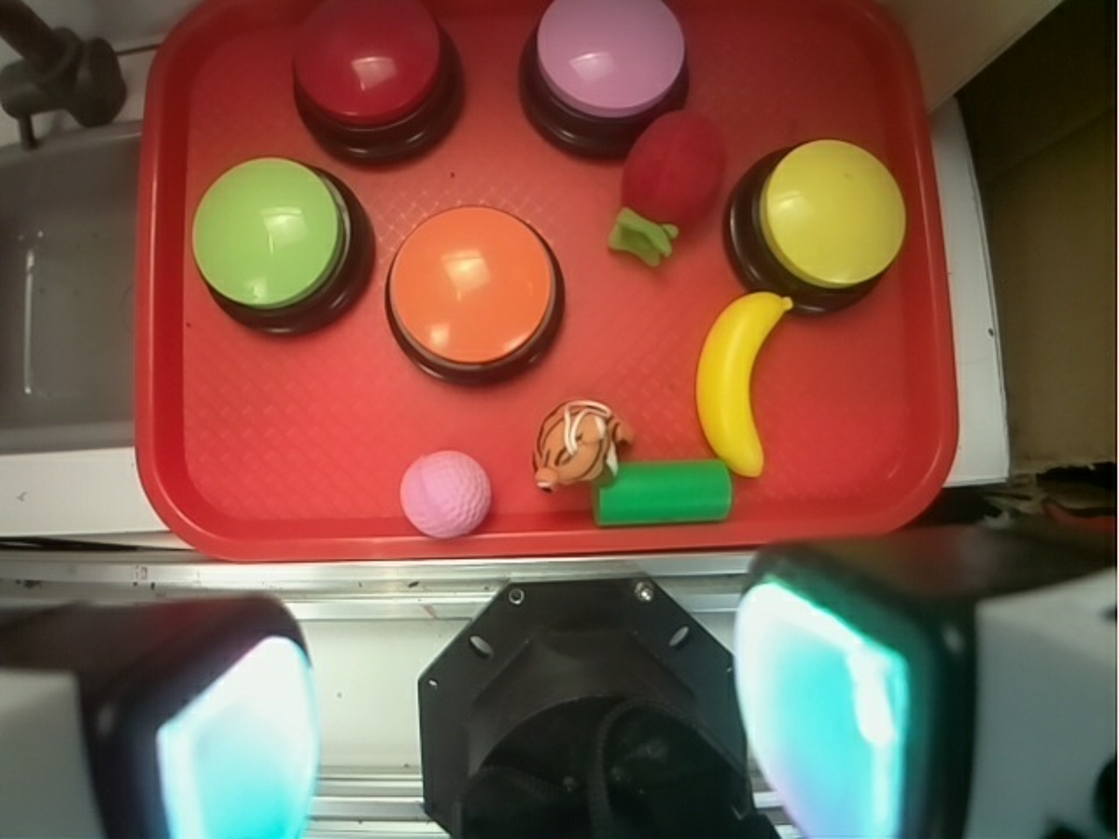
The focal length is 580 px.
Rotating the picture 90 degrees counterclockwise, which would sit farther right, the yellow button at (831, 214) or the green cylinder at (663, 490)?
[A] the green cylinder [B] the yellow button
[A] the green cylinder
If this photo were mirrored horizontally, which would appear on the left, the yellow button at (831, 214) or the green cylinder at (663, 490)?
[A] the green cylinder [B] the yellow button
[B] the yellow button
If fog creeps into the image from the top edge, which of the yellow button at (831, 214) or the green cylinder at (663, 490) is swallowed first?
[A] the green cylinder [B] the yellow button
[B] the yellow button
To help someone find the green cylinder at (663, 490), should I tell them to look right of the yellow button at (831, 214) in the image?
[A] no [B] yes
[A] no
